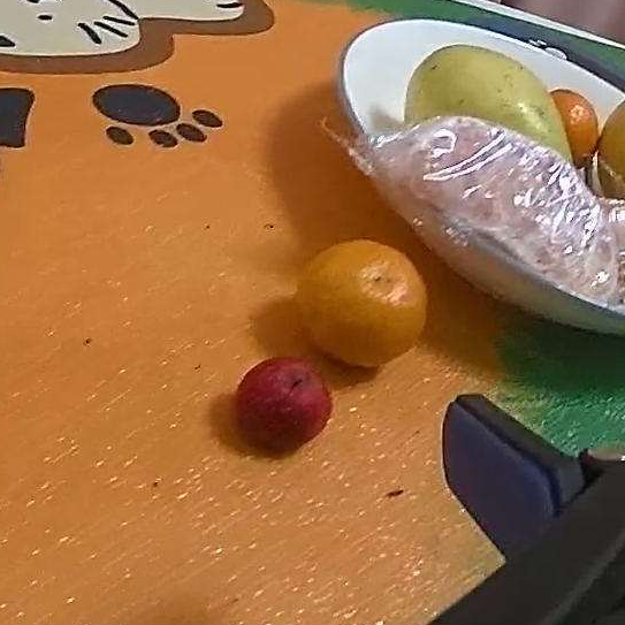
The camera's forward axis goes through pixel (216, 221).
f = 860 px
Give the loose mandarin's coordinates in the camera frame, in centimeters, with axes x right, y down, z forward.
(4.7, 2.9, 24.7)
